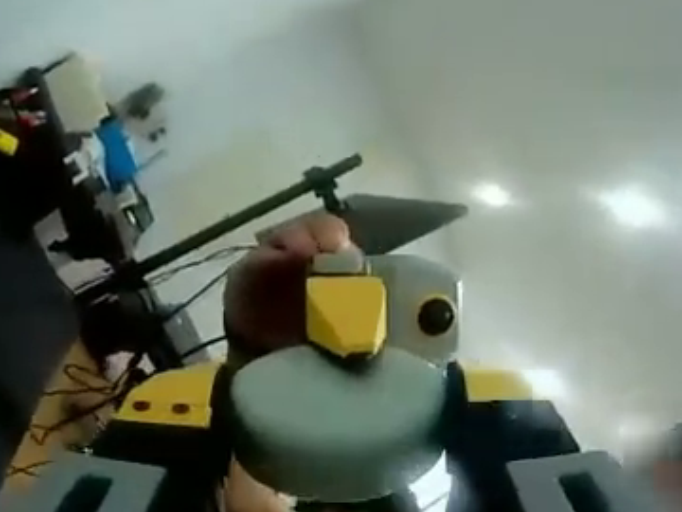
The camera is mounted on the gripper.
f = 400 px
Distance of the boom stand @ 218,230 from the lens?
90.9 centimeters
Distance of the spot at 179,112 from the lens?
211.4 centimeters
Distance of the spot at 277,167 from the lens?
242.7 centimeters
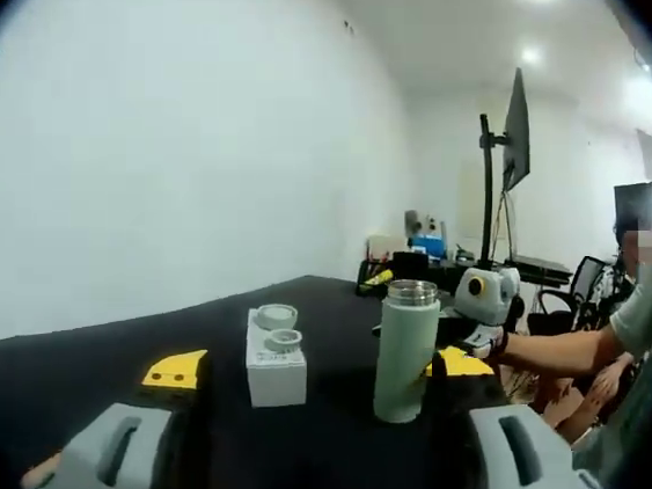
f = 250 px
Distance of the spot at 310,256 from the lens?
100.5 centimeters
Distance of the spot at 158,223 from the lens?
46.8 centimeters
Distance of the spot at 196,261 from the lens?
56.9 centimeters
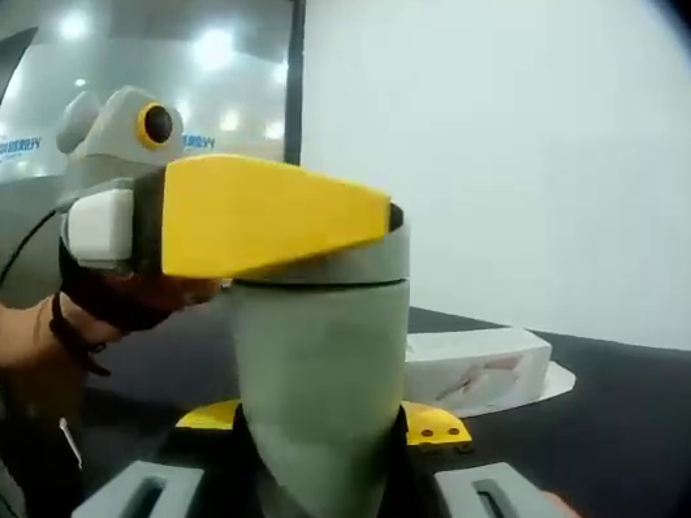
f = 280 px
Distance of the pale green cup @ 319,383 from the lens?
6.7 centimeters
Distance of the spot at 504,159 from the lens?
49.8 centimeters
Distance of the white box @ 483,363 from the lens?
20.6 centimeters
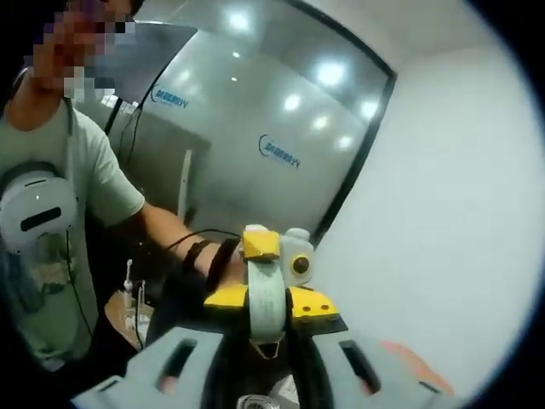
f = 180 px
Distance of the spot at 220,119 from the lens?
76.1 centimeters
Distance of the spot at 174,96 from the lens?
67.2 centimeters
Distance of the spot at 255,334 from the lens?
8.4 centimeters
